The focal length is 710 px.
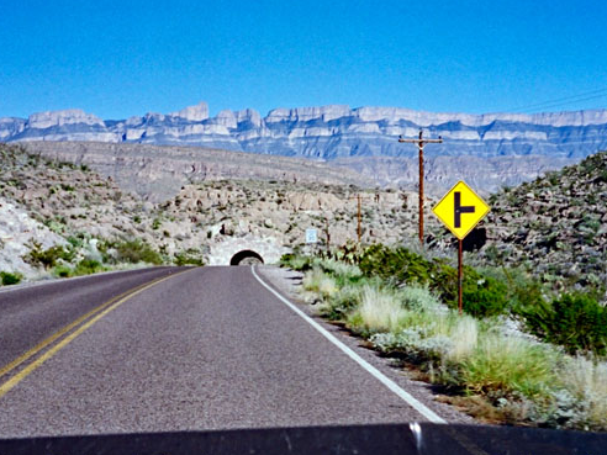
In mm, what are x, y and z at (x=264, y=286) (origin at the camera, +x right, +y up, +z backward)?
(-1373, -2131, -25731)

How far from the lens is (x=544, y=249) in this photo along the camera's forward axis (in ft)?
96.5

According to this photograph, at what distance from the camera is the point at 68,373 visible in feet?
27.7

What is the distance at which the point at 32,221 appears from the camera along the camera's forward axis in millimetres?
39287

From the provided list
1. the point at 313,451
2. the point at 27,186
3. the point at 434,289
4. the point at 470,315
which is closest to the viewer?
the point at 313,451

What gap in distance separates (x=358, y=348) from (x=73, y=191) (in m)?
61.7

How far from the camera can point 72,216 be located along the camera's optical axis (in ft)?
200

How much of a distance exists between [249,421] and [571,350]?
5.75 metres

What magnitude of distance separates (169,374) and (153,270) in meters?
35.5

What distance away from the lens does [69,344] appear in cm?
1071

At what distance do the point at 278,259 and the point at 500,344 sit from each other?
69.5 metres

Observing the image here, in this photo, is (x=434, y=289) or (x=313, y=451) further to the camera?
(x=434, y=289)

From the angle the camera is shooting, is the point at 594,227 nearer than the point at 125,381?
No

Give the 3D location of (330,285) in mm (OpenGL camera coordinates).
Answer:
(802, -1725, -21124)

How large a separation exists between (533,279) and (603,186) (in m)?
12.0

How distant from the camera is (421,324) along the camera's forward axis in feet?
36.7

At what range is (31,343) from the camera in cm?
1084

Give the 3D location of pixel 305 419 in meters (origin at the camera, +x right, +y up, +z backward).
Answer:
(0.02, -1.66, -6.13)

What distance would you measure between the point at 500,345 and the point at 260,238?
71.9m

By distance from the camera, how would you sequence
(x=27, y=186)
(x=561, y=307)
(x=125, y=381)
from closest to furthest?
(x=125, y=381), (x=561, y=307), (x=27, y=186)

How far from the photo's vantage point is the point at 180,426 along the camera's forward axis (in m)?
5.96

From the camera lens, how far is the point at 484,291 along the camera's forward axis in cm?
1444

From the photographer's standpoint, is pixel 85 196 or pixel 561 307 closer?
pixel 561 307
